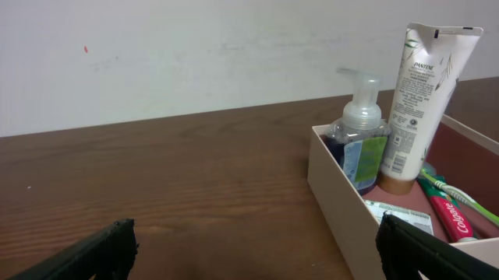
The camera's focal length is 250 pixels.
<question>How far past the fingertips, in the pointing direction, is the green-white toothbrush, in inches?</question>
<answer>6.7 in</answer>
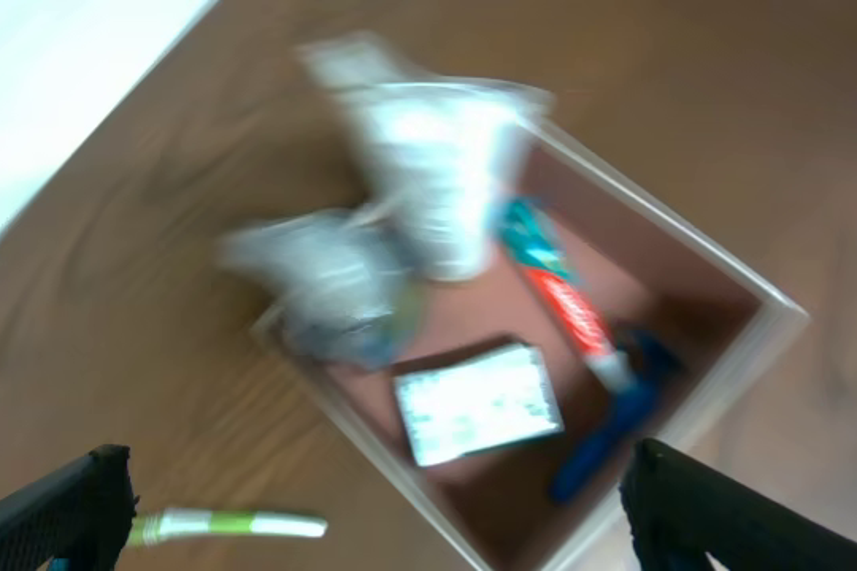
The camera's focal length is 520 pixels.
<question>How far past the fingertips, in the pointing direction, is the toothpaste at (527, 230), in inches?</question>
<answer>10.3 in</answer>
